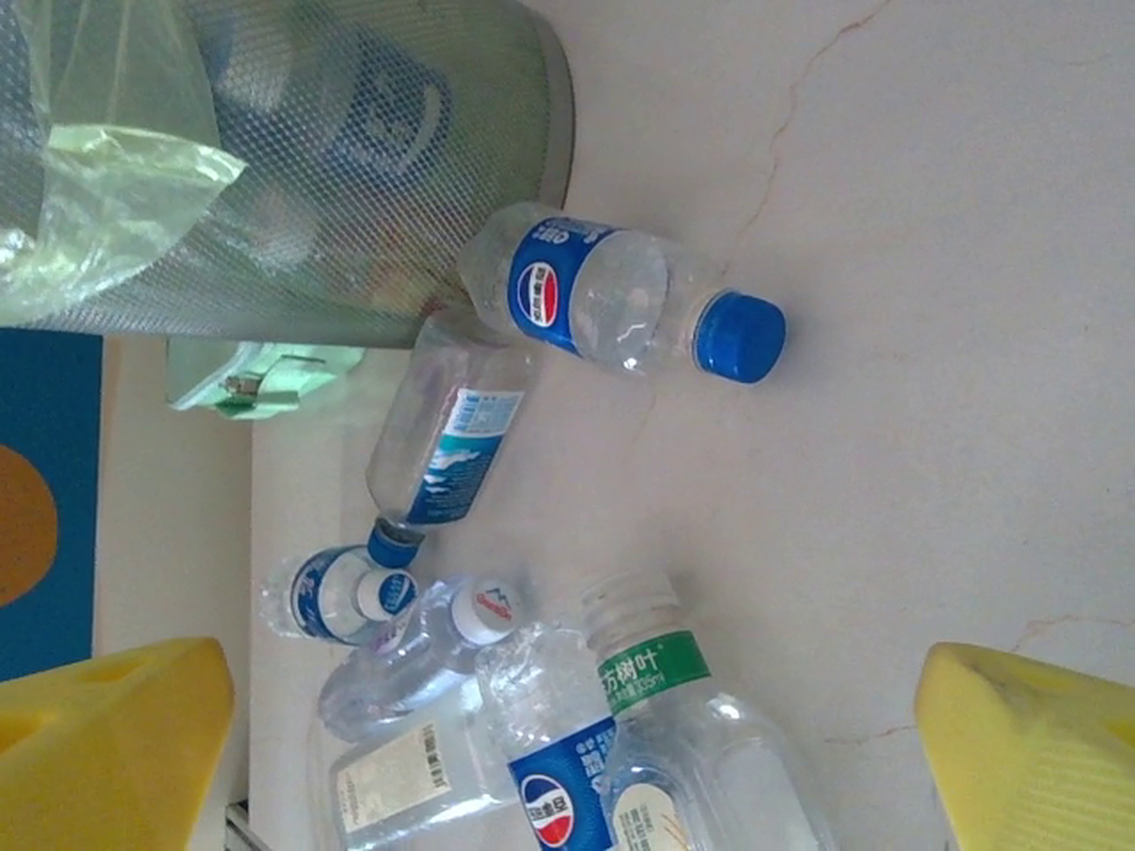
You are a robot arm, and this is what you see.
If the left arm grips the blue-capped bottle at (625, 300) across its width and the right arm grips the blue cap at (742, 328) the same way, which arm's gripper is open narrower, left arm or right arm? Right arm
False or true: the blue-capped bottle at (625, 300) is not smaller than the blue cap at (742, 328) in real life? True
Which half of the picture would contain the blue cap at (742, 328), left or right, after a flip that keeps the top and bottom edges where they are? Left
